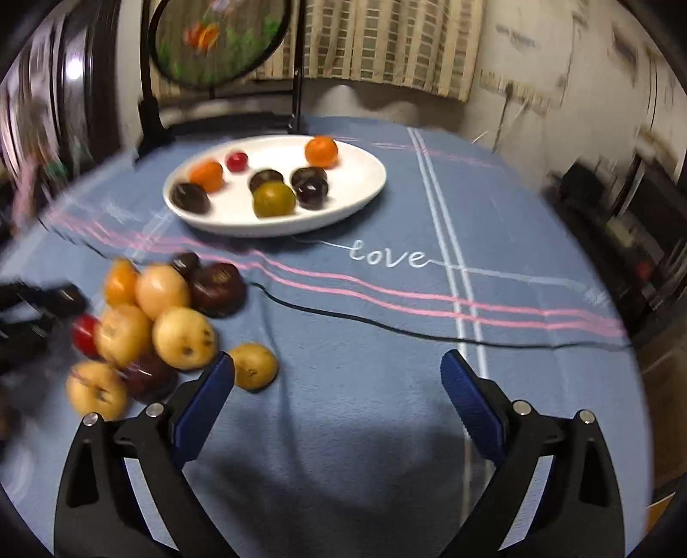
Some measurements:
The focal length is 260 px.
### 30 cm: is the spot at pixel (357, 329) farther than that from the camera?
Nope.

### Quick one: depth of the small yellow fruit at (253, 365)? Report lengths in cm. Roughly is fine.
13 cm.

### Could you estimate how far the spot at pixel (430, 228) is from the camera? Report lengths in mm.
242 mm.

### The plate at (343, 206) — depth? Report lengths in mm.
209 mm.

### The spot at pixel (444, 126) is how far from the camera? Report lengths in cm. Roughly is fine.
89 cm.

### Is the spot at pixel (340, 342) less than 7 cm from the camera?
Nope.

